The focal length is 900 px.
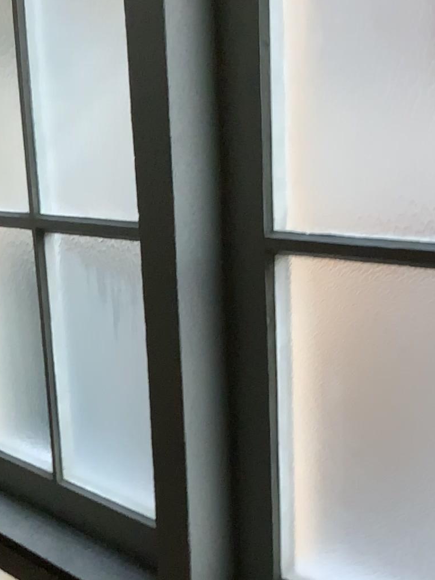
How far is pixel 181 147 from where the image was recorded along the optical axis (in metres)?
2.03

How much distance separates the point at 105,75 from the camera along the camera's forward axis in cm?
261

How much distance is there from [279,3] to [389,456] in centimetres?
107

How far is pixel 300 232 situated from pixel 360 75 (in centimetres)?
38

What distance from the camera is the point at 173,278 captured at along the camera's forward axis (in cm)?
206

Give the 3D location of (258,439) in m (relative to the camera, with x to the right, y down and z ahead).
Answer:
(0.10, 0.36, 2.18)

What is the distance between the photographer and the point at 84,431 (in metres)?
2.82

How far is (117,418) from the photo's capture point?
2.61 meters

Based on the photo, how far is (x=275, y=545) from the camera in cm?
221

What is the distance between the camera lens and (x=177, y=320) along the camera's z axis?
2.07 m

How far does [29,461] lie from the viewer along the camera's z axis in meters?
3.29

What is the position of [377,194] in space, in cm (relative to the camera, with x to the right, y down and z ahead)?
(32, -19, 181)

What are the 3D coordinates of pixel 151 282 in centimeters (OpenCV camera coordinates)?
(-15, -2, 210)

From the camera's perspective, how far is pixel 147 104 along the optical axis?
6.67ft
